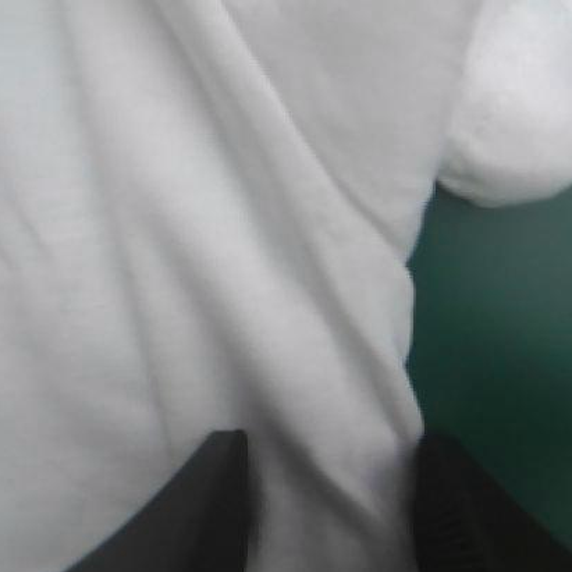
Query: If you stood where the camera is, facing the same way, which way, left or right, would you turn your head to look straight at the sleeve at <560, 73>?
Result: right
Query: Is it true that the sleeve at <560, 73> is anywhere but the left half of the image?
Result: yes
